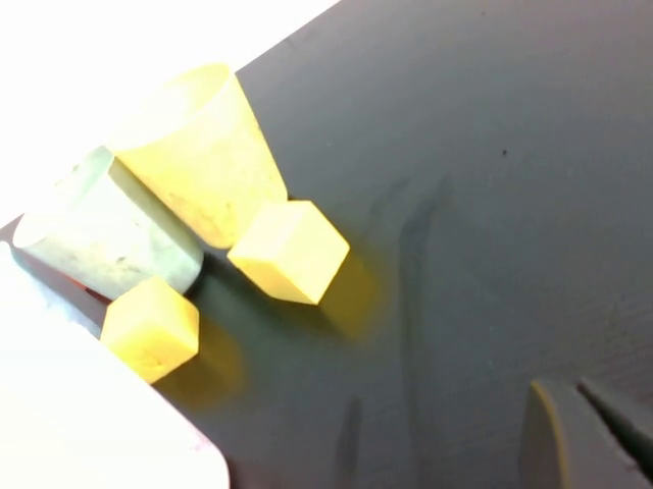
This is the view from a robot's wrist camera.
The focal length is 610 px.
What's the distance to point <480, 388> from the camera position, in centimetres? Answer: 18.2 cm
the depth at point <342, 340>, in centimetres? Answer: 22.6 cm
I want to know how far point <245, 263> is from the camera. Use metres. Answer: 0.246 m
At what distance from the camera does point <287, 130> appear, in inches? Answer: 14.0 in
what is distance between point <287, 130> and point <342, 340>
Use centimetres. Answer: 16.8 cm
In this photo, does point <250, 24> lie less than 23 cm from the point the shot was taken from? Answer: no
